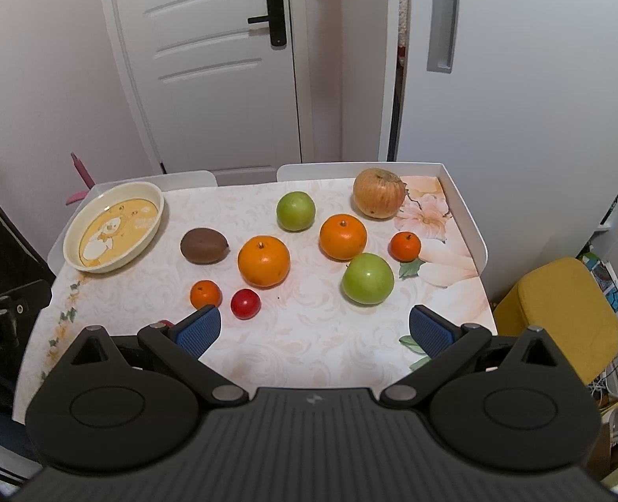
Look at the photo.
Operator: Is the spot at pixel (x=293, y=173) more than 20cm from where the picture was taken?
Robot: Yep
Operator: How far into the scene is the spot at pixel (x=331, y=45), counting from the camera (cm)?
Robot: Approx. 96.8cm
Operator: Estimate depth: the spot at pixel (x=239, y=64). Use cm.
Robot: Approx. 102.6cm
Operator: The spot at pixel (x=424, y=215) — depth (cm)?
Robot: Approx. 40.9cm
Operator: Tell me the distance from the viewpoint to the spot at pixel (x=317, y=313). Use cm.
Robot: Approx. 31.9cm
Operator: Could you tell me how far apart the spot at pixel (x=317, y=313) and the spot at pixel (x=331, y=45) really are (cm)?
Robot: Approx. 110.1cm
